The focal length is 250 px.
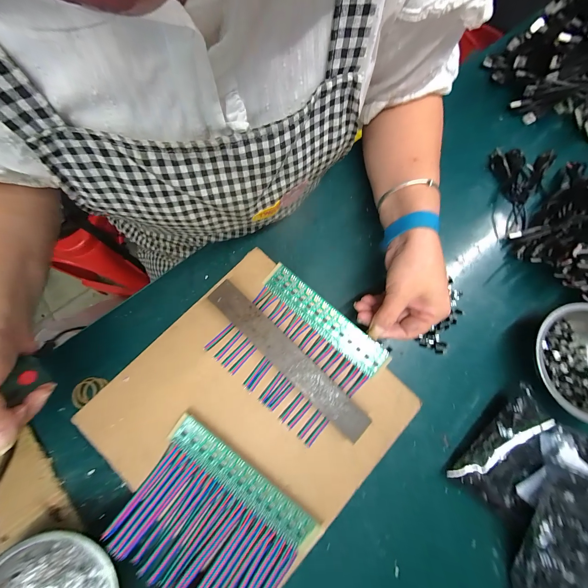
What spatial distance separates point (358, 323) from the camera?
28.5 cm

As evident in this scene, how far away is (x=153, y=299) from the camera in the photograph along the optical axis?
318 millimetres

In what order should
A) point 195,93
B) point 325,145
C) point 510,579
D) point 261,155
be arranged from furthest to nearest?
1. point 510,579
2. point 325,145
3. point 261,155
4. point 195,93

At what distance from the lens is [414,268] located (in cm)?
24.1

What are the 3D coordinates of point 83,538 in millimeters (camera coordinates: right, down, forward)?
(-196, 228, 232)

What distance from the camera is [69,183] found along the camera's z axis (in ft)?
0.64

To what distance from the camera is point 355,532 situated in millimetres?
272

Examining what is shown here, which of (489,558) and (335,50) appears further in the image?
(489,558)

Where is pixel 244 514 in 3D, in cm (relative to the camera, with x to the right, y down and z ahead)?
(-4.8, 21.1, 23.8)

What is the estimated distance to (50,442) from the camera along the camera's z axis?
0.925 ft

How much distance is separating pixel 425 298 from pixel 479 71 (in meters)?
0.43

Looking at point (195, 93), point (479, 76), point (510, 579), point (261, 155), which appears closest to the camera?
point (195, 93)

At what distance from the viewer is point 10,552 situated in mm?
230

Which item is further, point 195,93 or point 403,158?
point 403,158

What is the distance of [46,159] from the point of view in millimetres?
173

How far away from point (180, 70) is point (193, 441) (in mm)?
303

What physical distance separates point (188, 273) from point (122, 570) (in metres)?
0.30

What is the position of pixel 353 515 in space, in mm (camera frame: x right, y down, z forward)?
(66, 246, 277)

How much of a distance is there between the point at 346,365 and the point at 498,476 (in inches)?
8.21

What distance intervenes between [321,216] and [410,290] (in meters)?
0.17

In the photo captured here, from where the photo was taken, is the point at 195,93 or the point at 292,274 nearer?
the point at 195,93

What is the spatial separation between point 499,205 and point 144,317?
51.3cm

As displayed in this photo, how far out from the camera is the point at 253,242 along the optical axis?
0.34 m
